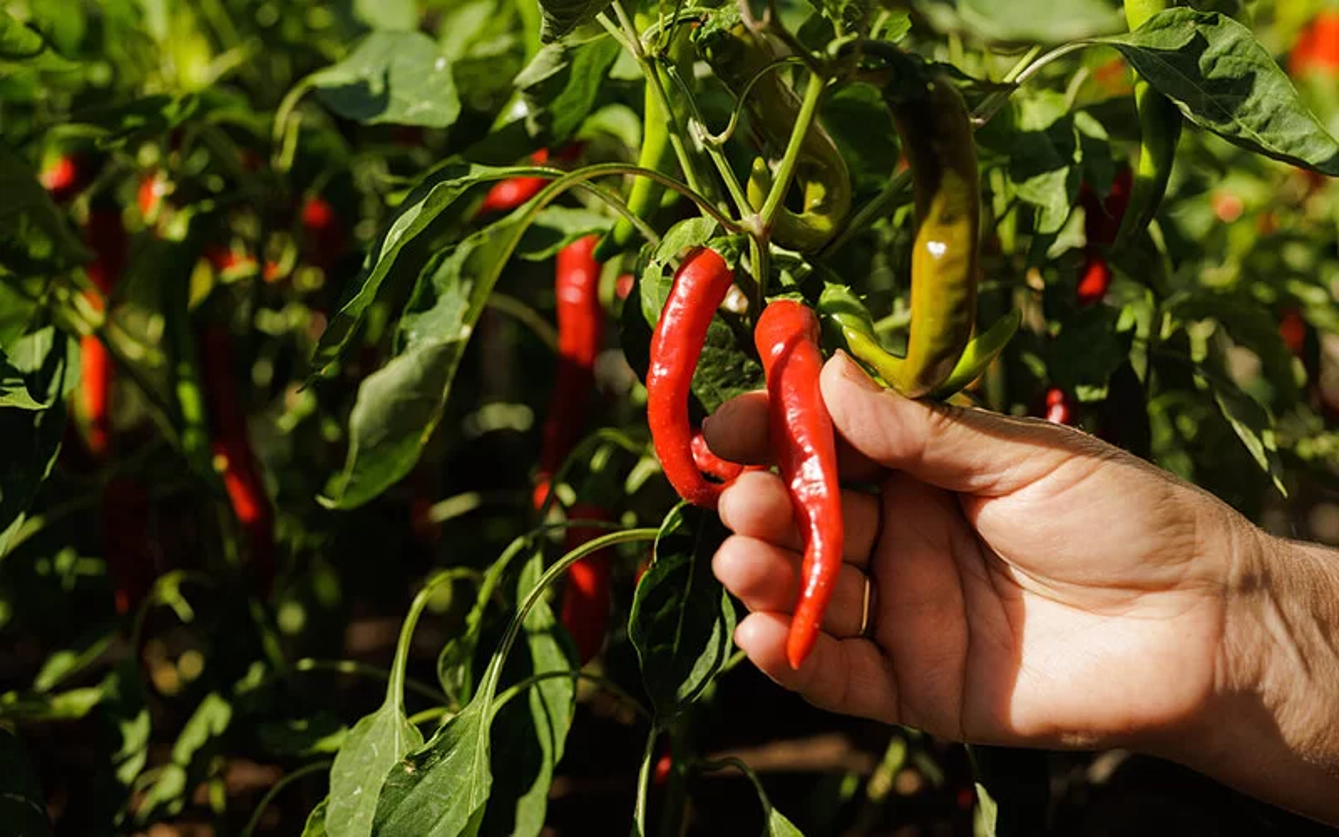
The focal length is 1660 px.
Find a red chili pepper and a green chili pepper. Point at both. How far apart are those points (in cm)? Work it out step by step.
Red chili pepper: at (804, 457), depth ≈ 48.5 cm
Green chili pepper: at (934, 238), depth ≈ 46.0 cm
Gap across the image ≈ 7.0 cm
Depth gap = 48.5 − 46.0 = 2.5 cm
Straight-line distance = √(gap across the image² + depth gap²) = √(7.0² + 2.5²) = 7.4 cm
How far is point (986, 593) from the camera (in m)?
0.579
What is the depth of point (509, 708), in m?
0.589
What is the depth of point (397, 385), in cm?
56.3
